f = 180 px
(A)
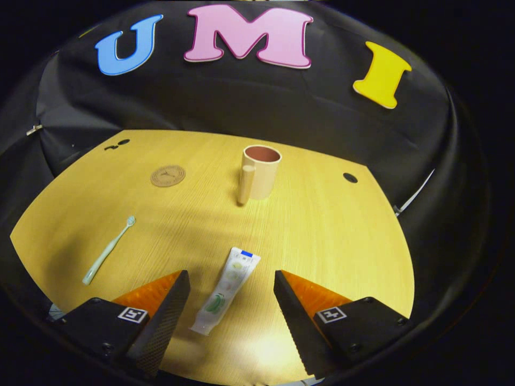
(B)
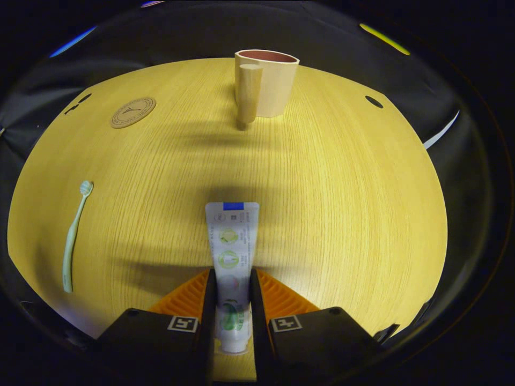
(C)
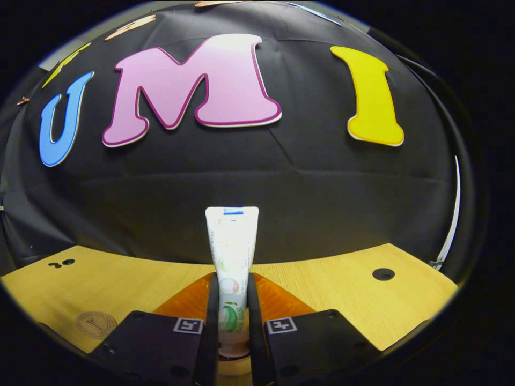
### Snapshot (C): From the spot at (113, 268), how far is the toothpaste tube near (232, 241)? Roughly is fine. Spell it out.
Four hundred forty-seven millimetres.

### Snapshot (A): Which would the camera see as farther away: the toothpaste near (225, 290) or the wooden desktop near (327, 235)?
The wooden desktop.

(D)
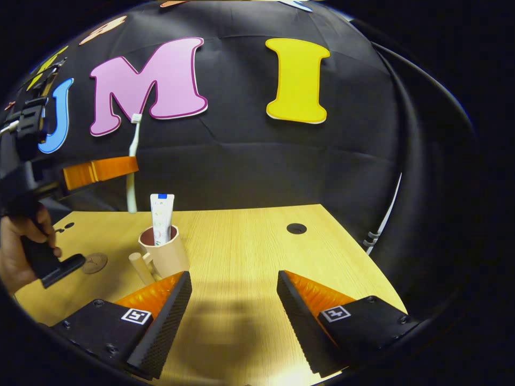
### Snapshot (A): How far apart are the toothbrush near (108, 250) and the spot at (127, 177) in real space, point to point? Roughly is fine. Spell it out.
Two hundred forty-seven millimetres.

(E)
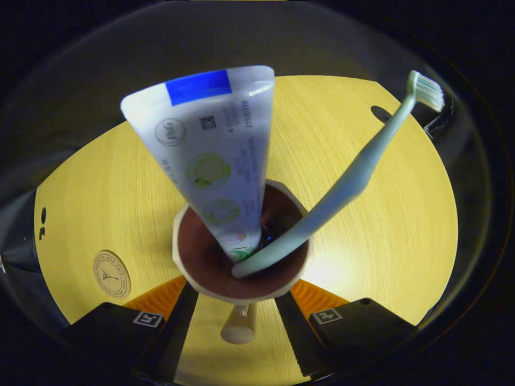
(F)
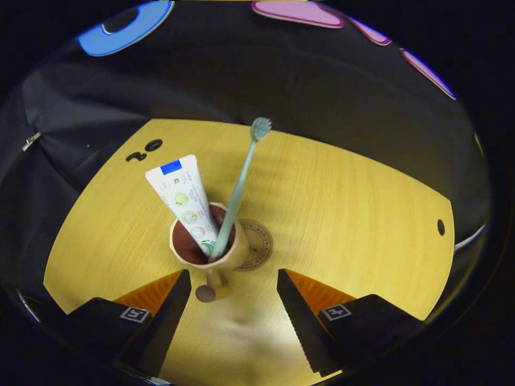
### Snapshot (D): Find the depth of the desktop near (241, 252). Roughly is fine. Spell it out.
Three hundred sixty-one millimetres.

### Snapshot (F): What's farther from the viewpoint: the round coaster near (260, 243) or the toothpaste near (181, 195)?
The round coaster.

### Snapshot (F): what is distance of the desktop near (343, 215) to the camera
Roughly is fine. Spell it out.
Three hundred millimetres.

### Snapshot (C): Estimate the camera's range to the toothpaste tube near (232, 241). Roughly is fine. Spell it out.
One hundred fifteen millimetres.

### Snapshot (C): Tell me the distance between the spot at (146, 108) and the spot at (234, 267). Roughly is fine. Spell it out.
Three hundred forty-four millimetres.

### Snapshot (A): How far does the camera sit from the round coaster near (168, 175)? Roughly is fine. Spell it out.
Three hundred eighty-nine millimetres.

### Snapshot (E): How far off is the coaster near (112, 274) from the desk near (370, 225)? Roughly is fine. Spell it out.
Three hundred sixty-one millimetres.

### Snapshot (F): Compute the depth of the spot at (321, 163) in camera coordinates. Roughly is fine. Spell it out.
Three hundred seventy-six millimetres.

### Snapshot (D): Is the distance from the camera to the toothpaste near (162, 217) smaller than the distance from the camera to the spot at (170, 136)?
Yes.

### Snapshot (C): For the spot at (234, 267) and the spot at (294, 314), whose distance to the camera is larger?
The spot at (234, 267).

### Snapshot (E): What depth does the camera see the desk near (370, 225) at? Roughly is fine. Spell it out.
One hundred seventy-six millimetres.

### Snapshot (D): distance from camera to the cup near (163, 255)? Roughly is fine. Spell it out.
Two hundred forty-two millimetres.

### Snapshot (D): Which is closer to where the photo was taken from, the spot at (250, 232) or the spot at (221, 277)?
The spot at (221, 277).

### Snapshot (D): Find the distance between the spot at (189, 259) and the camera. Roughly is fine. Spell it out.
Three hundred twenty-five millimetres.

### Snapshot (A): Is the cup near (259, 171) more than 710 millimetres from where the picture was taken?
No.

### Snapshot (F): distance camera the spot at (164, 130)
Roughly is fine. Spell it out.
Four hundred seventy millimetres.

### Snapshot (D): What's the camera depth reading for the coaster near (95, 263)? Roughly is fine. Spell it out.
Two hundred forty-four millimetres.

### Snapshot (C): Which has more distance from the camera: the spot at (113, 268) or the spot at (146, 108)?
The spot at (113, 268).

